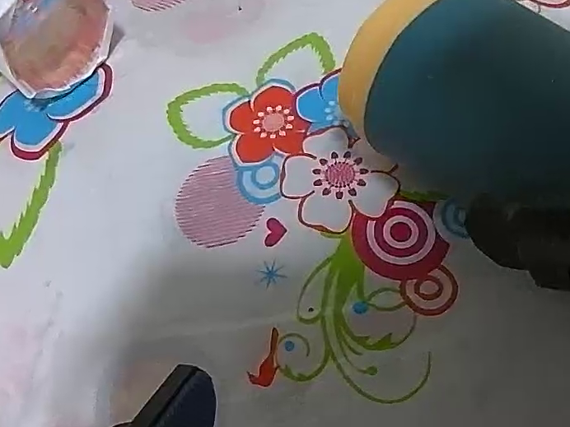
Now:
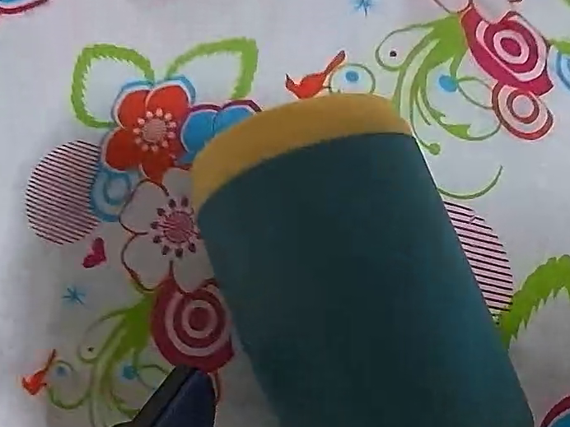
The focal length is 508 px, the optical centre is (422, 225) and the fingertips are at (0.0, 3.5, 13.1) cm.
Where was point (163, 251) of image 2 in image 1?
[337, 197]
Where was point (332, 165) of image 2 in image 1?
[452, 9]
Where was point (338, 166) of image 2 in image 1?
[457, 8]
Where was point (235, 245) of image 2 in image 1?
[415, 115]
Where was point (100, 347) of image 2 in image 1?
[319, 303]
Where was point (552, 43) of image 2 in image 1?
out of view
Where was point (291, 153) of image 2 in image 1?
[417, 17]
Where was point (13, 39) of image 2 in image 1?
[92, 132]
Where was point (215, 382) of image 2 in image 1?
[445, 272]
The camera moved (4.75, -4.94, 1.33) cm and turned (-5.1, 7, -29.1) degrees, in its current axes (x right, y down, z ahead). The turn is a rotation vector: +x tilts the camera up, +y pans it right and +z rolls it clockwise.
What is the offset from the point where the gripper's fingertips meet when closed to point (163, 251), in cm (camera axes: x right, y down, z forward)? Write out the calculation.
Match in image 1: (337, 197)
Lens distortion: large, but it has little effect on this depth
Without the rotation = (337, 197) rotated by (5.1, -7, 29.1) degrees = (310, 97)
Shift in y = 97 - 251 = -154 px
Pixels from centre = 97 - 225 = -128 px
Depth = (focal length × move down - pixels from centre × move ahead) / shift = (508 × (-4.94) - (-128) × 1.33) / (-154) = (-2509.52 - (-170.24)) / (-154) = -2339.28 / (-154) = 15.2 cm
Right of the camera ≈ -8.5 cm
Down from the camera ≈ 0.9 cm
From the fingertips = (right, down, depth) - fingertips = (-8.5, 0.9, 15.2) - (0.0, 3.5, 13.1) = (-8.5, -2.6, 2.1) cm
Between the fingers? no
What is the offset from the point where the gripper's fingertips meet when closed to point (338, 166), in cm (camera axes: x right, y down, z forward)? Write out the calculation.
Match in image 1: (457, 8)
Lens distortion: too large to triangulate
Estimated depth ≈ 11.3 cm
Right of the camera = (x - centre x) × depth / focal length = (338 - 422) × 11.3 / 508 = -1.9 cm
Down from the camera = (y - centre y) × depth / focal length = (166 - 225) × 11.3 / 508 = -1.3 cm
From the fingertips = (right, down, depth) - fingertips = (-1.9, -1.3, 11.3) - (0.0, 3.5, 13.1) = (-1.9, -4.8, -1.8) cm
Between the fingers? no
